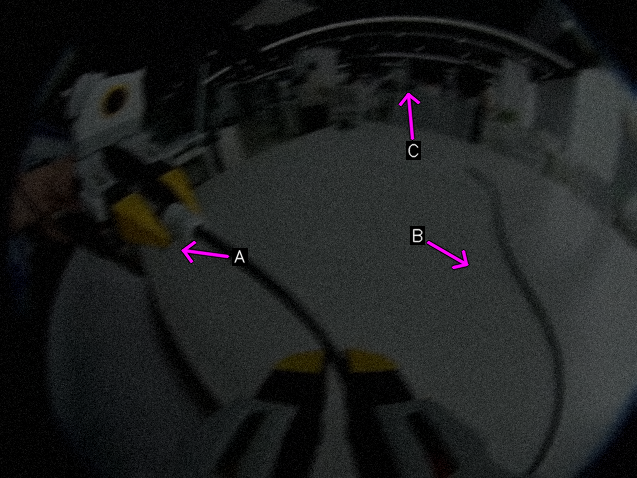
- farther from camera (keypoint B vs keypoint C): keypoint C
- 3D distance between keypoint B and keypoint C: 110 centimetres
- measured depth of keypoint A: 33 centimetres
